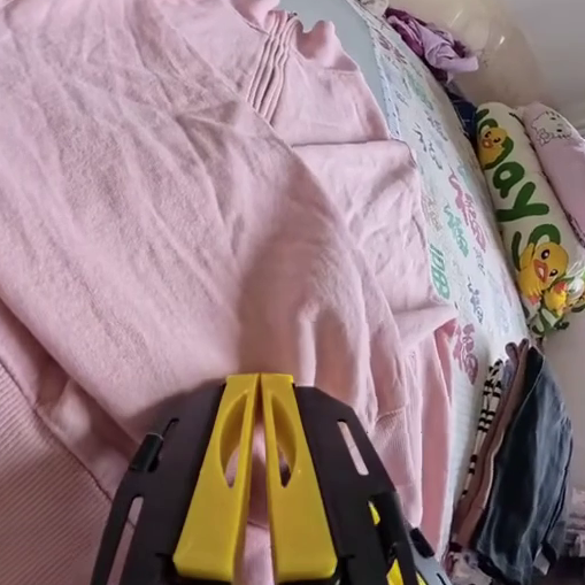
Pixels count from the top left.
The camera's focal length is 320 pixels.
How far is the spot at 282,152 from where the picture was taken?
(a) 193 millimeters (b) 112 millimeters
a
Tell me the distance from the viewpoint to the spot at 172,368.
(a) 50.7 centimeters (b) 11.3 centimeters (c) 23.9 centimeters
b
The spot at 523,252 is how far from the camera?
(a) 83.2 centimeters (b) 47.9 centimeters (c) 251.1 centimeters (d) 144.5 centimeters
a
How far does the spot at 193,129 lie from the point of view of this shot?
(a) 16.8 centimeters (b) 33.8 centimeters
a
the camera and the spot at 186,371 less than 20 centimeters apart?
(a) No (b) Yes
b
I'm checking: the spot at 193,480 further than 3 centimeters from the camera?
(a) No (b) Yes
b
